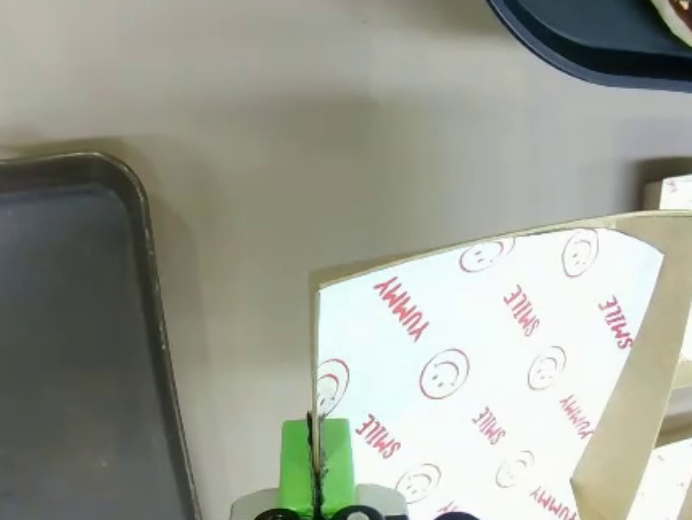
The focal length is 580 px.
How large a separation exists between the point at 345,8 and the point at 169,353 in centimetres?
22.0

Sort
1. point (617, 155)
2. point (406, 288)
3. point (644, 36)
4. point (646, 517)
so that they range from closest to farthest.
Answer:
point (406, 288), point (644, 36), point (617, 155), point (646, 517)

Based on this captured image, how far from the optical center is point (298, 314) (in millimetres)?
338

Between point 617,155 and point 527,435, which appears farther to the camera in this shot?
point 617,155

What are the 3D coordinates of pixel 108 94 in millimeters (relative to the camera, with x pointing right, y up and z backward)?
(-128, 91, -290)

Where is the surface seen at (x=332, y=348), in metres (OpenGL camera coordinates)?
(-0.003, -0.022, -0.143)

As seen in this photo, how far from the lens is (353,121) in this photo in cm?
30.8

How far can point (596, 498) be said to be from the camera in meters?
0.201

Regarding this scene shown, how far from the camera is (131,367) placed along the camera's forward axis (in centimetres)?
33.4

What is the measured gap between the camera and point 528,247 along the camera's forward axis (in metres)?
0.157

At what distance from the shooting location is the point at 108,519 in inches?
14.40

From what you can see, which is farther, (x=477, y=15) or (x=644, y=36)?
(x=477, y=15)

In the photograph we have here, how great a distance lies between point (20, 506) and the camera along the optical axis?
1.172 ft

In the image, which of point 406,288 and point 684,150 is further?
point 684,150

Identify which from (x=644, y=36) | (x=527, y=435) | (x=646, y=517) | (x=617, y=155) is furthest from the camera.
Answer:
(x=646, y=517)

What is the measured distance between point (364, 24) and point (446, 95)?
0.194 ft

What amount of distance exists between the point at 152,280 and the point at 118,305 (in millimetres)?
29

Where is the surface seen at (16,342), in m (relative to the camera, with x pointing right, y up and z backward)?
(-0.205, -0.050, -0.321)

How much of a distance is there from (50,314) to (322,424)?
0.832 ft

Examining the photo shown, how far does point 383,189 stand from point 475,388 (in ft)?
0.575

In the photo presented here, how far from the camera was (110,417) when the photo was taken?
341 millimetres

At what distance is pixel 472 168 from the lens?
32.3 cm

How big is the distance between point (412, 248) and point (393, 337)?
187 mm
